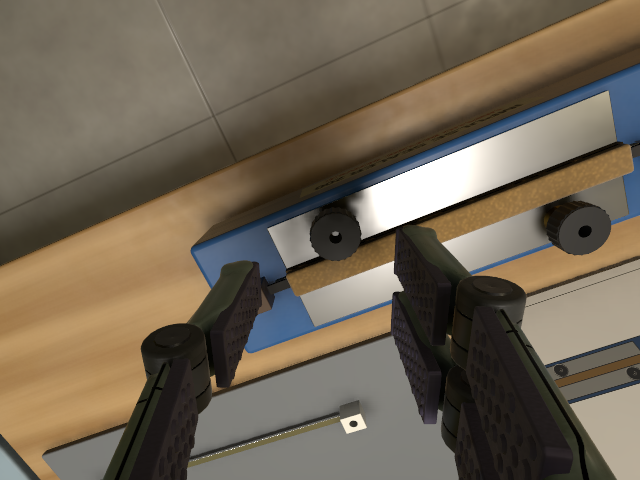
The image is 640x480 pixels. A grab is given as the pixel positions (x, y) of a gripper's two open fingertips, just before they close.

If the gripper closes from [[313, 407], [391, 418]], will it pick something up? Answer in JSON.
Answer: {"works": true}

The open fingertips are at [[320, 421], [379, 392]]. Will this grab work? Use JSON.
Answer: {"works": true}

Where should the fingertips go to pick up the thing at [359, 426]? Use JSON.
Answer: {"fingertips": [[330, 419], [375, 405]]}

